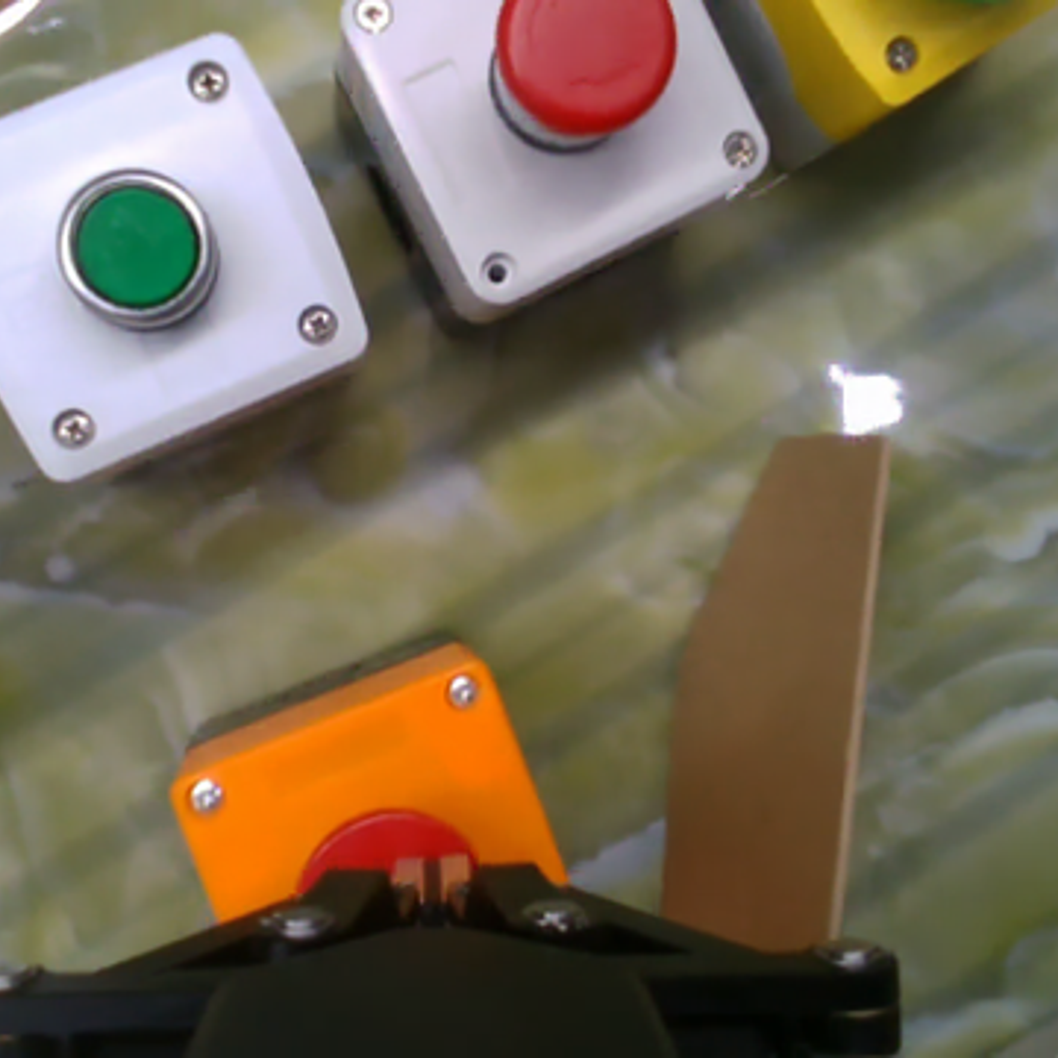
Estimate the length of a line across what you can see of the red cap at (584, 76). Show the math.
True span ~ 3.4 cm
Endpoints: (492, 76), (671, 76)
Span in pixels = 671 - 492 = 179 px
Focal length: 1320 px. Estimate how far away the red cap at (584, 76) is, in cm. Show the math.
Depth = focal length * true span / span in pixels = 1320 * 3.4 / 179 = 25.1 cm
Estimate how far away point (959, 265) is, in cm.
35.9
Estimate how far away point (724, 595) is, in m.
0.343
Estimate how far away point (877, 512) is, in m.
0.292
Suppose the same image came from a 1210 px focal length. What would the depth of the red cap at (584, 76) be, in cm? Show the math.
Depth = focal length * true span / span in pixels = 1210 * 3.4 / 179 = 23.0 cm
